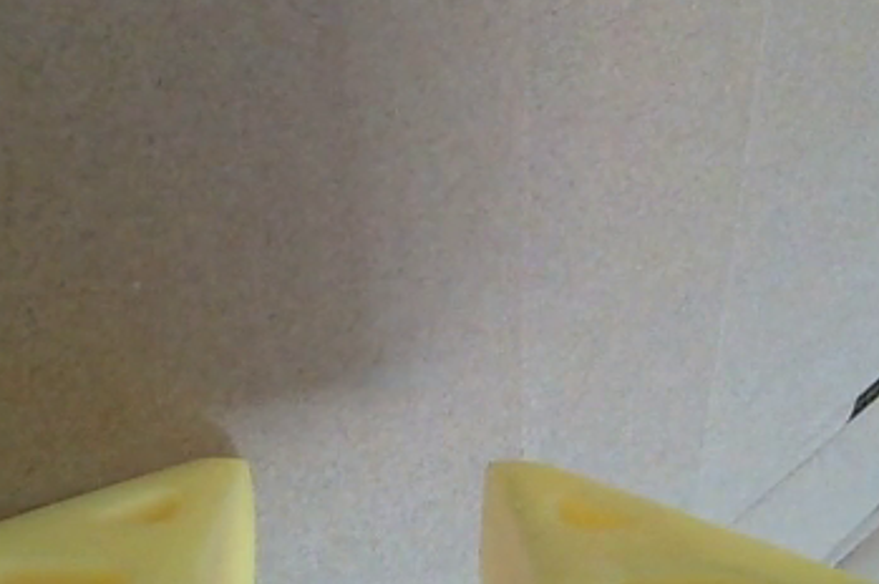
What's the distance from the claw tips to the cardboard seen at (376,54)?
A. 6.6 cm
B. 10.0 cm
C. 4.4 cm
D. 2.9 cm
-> C.
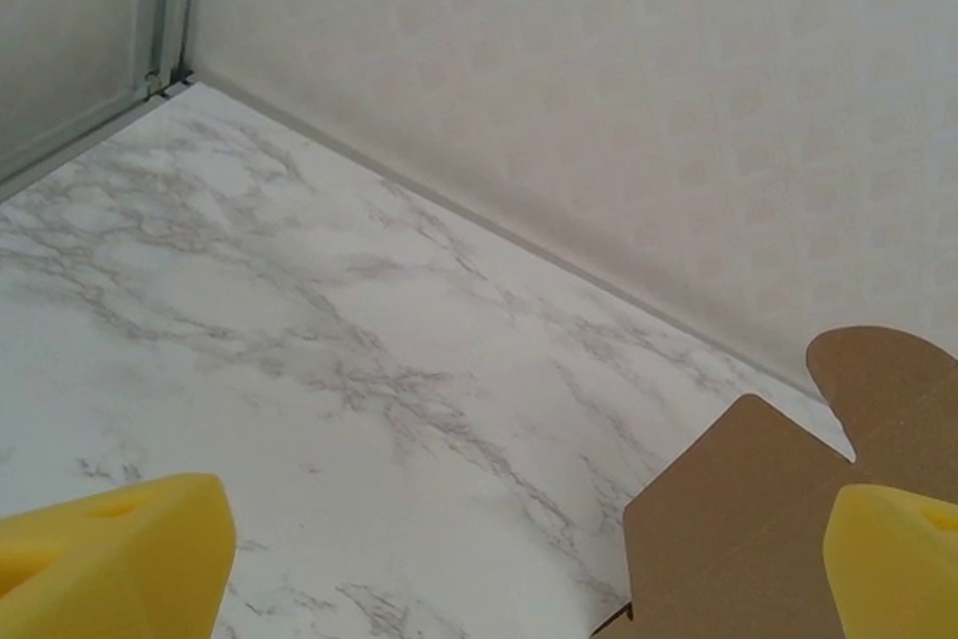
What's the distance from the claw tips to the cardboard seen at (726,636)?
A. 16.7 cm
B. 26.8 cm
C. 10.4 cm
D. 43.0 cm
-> B.
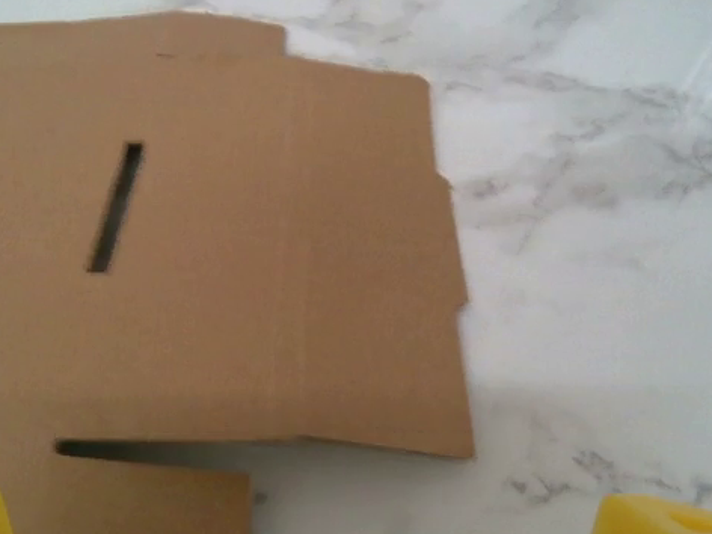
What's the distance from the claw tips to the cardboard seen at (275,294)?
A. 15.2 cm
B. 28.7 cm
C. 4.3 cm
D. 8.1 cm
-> D.
